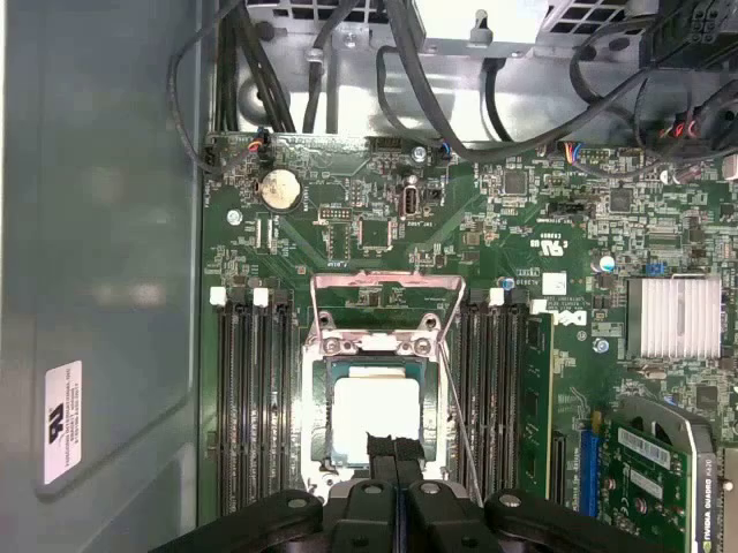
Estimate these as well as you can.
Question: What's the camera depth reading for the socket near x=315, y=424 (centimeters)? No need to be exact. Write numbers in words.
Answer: Twenty-four centimetres

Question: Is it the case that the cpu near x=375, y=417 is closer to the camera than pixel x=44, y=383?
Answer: No

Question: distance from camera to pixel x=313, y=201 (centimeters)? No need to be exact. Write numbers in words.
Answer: Twenty-four centimetres

